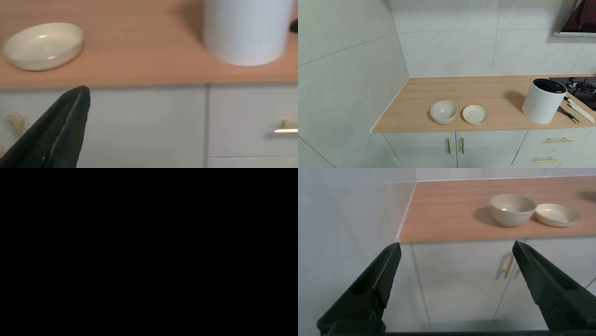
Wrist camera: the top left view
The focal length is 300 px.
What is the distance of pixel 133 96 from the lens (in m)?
0.53

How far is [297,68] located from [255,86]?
7.6 cm

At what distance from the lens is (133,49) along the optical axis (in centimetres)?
56.0

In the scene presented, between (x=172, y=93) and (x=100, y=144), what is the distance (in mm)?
214

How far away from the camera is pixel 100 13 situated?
0.71 m

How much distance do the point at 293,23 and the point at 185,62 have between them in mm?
238

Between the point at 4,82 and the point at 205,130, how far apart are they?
369 millimetres

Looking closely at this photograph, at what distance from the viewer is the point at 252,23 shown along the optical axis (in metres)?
0.43

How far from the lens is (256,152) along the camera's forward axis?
24.07 inches

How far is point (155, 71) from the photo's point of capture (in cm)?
49.8

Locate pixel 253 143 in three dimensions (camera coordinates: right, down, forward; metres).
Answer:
(0.219, 0.124, 0.593)

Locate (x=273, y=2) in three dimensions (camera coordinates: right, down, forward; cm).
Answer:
(18.0, -11.8, 41.5)

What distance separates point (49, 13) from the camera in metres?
0.74

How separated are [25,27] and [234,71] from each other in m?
0.47

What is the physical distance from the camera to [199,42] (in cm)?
55.3

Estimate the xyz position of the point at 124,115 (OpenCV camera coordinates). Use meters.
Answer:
(-0.045, 0.061, 0.570)

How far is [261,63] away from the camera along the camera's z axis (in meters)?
0.48

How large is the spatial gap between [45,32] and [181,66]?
0.953 feet
